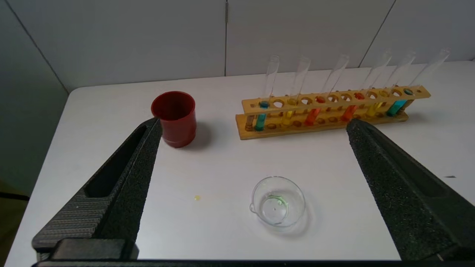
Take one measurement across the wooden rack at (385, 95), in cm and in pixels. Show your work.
Physical size ≈ 38.5 cm
Edges: (236, 120), (413, 100)
Size in the image = sqrt((413 - 236)^2 + (120 - 100)^2) = 178 px
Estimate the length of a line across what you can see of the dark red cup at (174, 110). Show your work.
Physical size ≈ 11.2 cm
Edges: (166, 92), (189, 143)
Size in the image = sqrt((189 - 166)^2 + (143 - 92)^2) = 56 px
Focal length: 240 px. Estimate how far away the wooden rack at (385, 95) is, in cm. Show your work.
Depth = focal length * physical size / size in the image = 240 * 38.5 / 178 = 51.9 cm
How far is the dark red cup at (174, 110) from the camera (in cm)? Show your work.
Depth = focal length * physical size / size in the image = 240 * 11.2 / 56 = 48.0 cm
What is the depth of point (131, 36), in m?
0.523
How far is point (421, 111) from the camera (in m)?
0.594
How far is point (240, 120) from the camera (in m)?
0.529
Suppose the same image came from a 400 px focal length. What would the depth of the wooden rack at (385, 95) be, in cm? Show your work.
Depth = focal length * physical size / size in the image = 400 * 38.5 / 178 = 86.5 cm
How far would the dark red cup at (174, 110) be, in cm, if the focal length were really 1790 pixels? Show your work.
Depth = focal length * physical size / size in the image = 1790 * 11.2 / 56 = 358.0 cm
